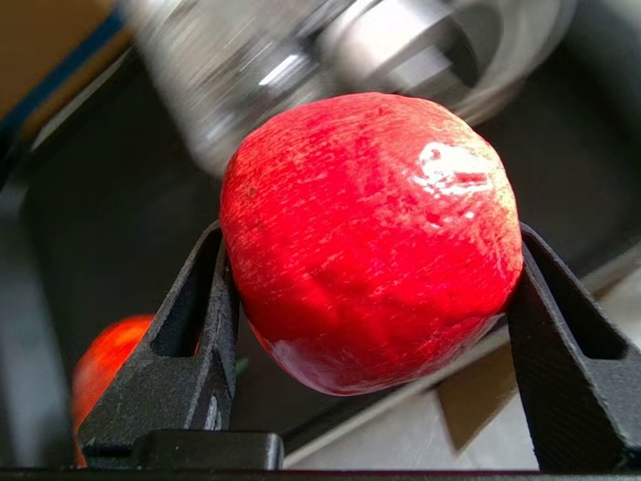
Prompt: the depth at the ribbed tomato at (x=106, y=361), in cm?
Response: about 25.9 cm

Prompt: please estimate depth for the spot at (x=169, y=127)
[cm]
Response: about 37.8 cm

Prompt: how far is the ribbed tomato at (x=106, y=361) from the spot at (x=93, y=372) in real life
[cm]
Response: about 1.3 cm

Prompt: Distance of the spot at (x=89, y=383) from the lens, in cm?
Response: about 26.0 cm

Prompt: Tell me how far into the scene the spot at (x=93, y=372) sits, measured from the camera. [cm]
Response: about 26.2 cm

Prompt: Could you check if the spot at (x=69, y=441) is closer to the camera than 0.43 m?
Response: yes

